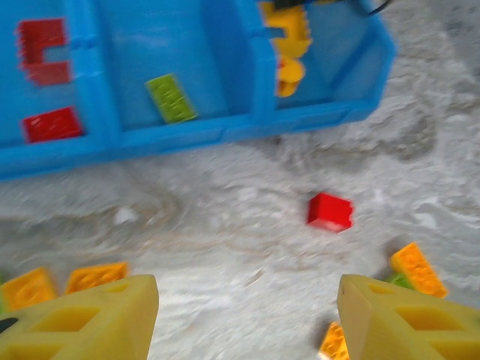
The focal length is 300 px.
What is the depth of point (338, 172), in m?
0.372
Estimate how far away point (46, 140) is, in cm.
28.5
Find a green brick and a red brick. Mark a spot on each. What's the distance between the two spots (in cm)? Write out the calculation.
Green brick: at (170, 98), depth ≈ 33.3 cm
Red brick: at (328, 211), depth ≈ 31.4 cm
Gap in the image plane ≈ 21.4 cm
Depth gap = 33.3 − 31.4 = 1.9 cm
Total distance = √(gap in the image plane² + depth gap²) = √(21.4² + 1.9²) = 21.5 cm
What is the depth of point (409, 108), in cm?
43.8
